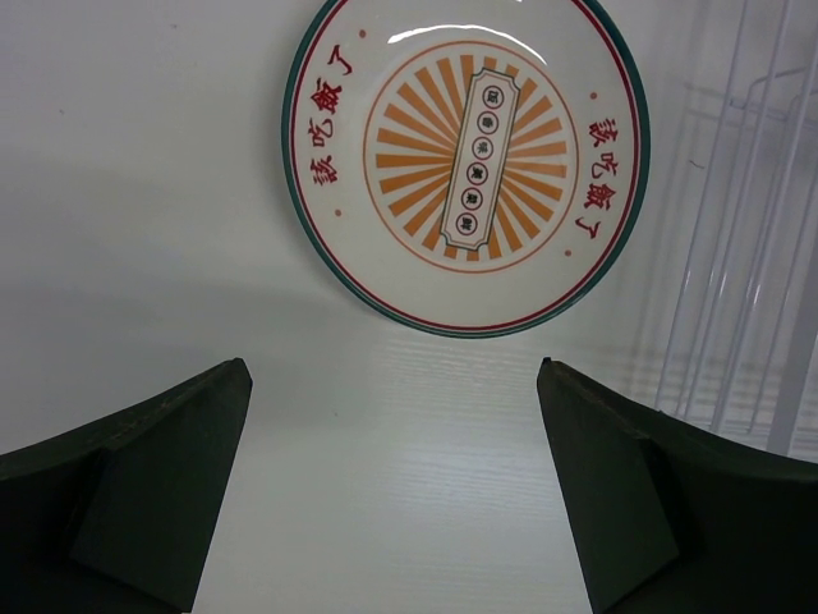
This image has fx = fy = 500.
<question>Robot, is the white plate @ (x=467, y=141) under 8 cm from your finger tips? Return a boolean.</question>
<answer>False</answer>
